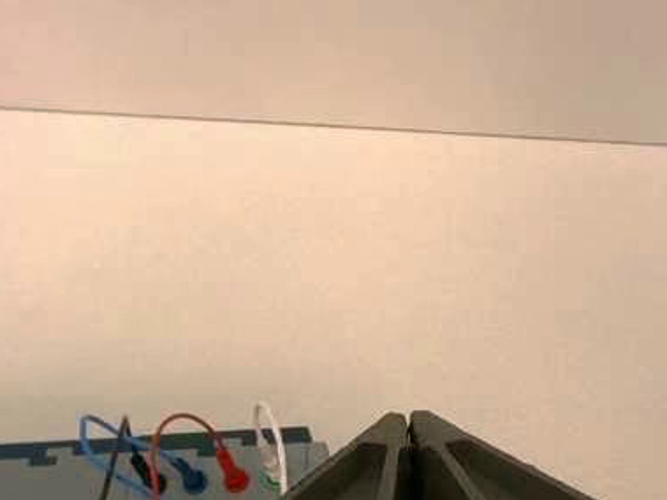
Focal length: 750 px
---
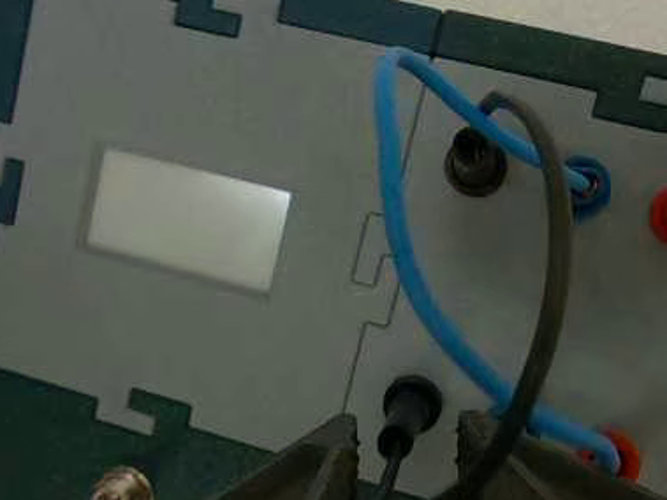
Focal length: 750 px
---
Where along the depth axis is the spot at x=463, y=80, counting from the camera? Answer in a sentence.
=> In camera coordinates, the spot at x=463, y=80 has a depth of 167 millimeters.
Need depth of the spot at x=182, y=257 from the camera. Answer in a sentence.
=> The distance between the lens and the spot at x=182, y=257 is 183 millimeters.
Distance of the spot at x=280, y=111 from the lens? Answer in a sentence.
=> In camera coordinates, the spot at x=280, y=111 has a depth of 177 millimeters.
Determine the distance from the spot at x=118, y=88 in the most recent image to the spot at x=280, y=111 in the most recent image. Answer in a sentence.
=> Going straight from the spot at x=118, y=88 in the most recent image to the spot at x=280, y=111 in the most recent image covers 41 millimeters.
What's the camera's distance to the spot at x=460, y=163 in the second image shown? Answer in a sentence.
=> Along the camera's viewing axis, the spot at x=460, y=163 in the second image shown is 165 millimeters out.
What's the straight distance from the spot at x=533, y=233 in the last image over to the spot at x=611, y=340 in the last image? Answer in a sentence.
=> Between the spot at x=533, y=233 in the last image and the spot at x=611, y=340 in the last image, the distance is 29 millimeters.
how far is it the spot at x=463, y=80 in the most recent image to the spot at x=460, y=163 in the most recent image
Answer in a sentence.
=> Between the spot at x=463, y=80 in the most recent image and the spot at x=460, y=163 in the most recent image, the distance is 18 millimeters.
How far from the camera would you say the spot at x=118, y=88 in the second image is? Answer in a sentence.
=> Measured from the camera, the spot at x=118, y=88 in the second image is 185 millimeters away.
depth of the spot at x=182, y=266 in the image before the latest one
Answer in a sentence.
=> The distance from the camera to the spot at x=182, y=266 in the image before the latest one is 619 millimeters.
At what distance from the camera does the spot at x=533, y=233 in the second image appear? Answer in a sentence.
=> The depth of the spot at x=533, y=233 in the second image is 164 millimeters.
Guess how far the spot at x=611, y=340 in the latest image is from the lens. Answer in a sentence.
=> Judging by eye, the spot at x=611, y=340 in the latest image is 160 millimeters from the camera.
